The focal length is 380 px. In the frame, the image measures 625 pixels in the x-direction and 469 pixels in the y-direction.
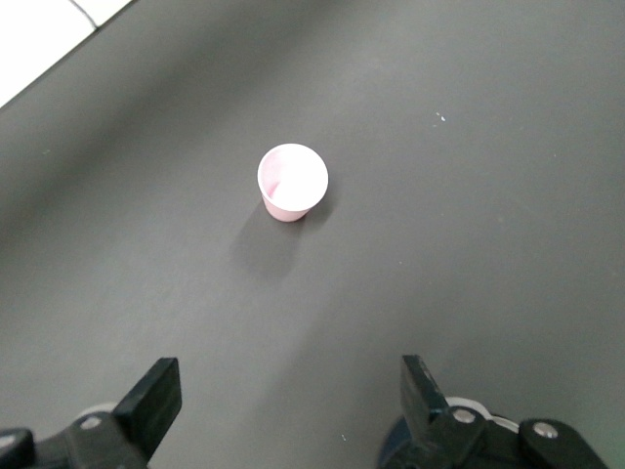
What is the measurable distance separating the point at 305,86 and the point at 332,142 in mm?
90

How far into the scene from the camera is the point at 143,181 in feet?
1.510

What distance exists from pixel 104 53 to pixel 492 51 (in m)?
0.565

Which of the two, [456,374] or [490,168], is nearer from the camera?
[456,374]

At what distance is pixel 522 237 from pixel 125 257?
51.7cm

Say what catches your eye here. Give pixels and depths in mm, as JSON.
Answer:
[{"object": "pink cup", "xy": [292, 183], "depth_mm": 459}]

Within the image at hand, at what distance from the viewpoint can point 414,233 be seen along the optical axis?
500 mm

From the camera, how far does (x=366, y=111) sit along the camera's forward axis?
530mm

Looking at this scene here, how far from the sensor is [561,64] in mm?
605

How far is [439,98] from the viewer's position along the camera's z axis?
0.555 metres

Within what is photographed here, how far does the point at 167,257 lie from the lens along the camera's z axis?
1.459ft

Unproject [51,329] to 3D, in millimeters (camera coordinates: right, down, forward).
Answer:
(-288, 99, 408)

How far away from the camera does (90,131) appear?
1.523ft

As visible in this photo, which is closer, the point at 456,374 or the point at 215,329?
the point at 215,329

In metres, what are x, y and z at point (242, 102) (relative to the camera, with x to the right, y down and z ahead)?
(-0.098, -0.183, 0.505)

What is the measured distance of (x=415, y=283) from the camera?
485 millimetres

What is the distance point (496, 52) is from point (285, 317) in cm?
52.1

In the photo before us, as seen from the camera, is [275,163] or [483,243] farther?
[483,243]
